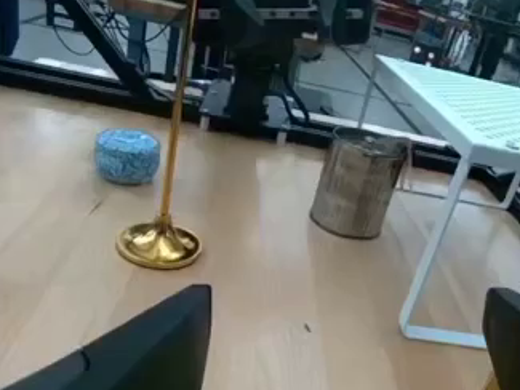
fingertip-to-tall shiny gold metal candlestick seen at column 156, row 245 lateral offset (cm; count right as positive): -12.6
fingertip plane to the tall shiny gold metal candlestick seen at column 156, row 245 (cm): 27.4
